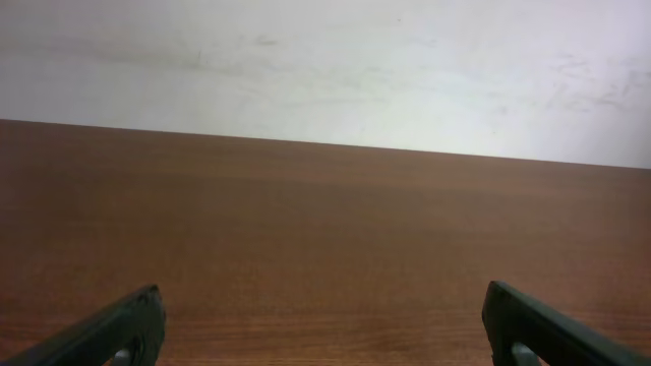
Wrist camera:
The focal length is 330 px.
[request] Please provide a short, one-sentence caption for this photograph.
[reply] A robot gripper's two dark fingers face a bare brown wood-grain surface with a pale area beyond it.
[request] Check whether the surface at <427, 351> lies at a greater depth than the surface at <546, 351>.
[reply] yes
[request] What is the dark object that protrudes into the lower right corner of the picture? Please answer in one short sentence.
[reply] It is one of the gripper's fingers.
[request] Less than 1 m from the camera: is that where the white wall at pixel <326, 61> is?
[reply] yes
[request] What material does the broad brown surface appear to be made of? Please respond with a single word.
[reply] Wood
